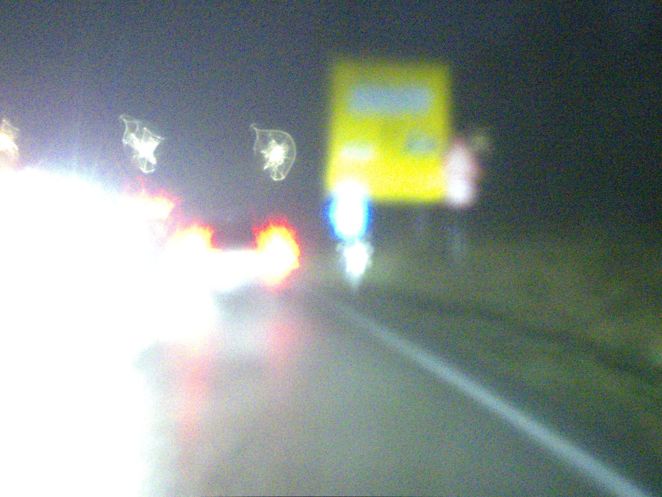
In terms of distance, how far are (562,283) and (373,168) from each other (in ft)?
49.4

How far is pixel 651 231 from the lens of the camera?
2670 centimetres

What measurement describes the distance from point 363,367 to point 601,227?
13480 millimetres

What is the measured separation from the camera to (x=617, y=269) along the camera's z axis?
81.5 feet

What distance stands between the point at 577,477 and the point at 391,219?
32520 millimetres

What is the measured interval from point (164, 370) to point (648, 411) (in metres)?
5.09

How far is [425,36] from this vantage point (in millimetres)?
40683

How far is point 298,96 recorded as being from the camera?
40.7m

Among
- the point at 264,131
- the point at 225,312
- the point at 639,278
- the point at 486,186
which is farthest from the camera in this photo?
the point at 264,131

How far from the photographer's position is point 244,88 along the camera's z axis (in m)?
40.5

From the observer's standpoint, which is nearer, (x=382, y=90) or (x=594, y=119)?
(x=594, y=119)

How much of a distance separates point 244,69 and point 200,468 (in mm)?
32529

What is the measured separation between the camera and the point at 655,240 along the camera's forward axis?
83.1ft

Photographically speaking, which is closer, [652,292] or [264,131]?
[652,292]

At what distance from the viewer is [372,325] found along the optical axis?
40.9 m

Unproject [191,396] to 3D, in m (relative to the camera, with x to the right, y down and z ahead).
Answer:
(-1.17, 1.23, 11.88)

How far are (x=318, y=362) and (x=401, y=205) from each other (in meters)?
5.08

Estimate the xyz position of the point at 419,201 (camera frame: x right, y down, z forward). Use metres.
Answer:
(2.55, -1.35, 40.95)

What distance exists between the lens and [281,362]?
40783 mm

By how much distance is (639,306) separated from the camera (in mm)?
21503

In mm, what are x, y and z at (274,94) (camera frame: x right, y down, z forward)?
(-1632, -4377, 40649)

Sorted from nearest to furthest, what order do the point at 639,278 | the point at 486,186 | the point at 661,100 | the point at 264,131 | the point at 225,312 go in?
the point at 225,312, the point at 639,278, the point at 661,100, the point at 486,186, the point at 264,131

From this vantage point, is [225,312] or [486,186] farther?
[486,186]
